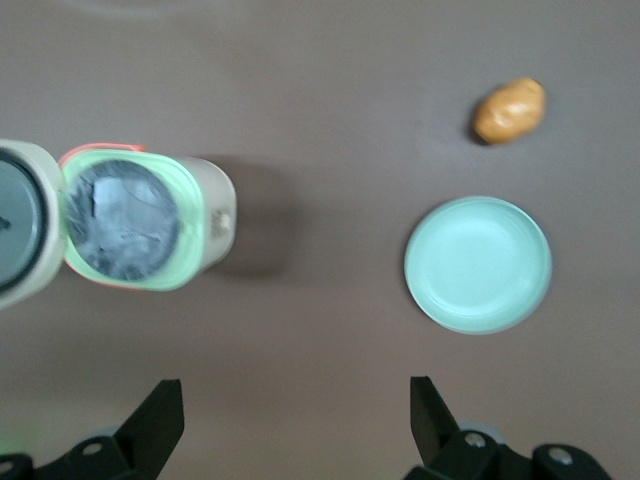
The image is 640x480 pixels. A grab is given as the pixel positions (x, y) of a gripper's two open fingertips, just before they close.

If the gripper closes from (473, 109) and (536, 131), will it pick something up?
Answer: Yes

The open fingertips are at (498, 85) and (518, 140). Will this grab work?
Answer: Yes

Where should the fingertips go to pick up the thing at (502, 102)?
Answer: [[492, 85], [520, 143]]

